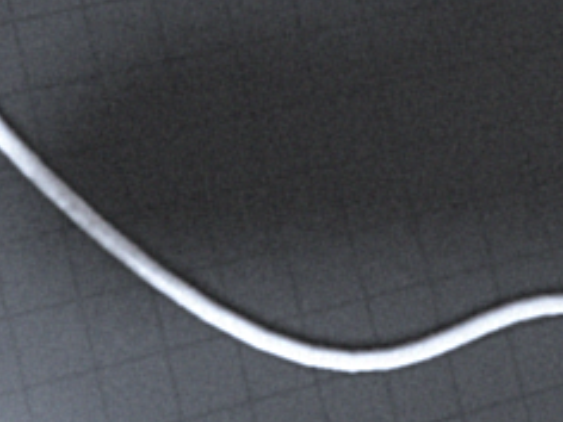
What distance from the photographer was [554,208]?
0.656 feet

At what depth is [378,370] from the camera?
0.189m

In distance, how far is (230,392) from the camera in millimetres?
182

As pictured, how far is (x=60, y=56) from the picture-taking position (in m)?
0.177

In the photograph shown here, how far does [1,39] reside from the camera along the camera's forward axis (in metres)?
0.174

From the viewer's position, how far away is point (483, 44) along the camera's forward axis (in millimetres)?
198

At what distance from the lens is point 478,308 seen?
195 mm

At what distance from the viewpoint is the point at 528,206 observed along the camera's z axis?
0.652 ft

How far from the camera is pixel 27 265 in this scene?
173 mm
